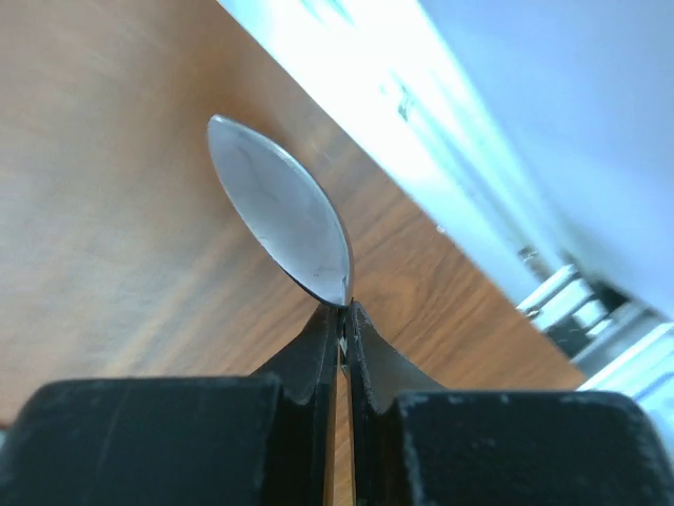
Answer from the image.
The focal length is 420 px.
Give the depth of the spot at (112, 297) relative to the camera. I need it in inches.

6.3 inches

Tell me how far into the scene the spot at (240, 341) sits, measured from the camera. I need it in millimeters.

189 millimeters

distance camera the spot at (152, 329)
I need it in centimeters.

17.3 centimeters

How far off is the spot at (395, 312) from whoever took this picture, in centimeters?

20.8 centimeters

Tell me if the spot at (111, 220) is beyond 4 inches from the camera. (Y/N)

Y

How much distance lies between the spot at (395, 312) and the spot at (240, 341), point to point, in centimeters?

7.6 centimeters

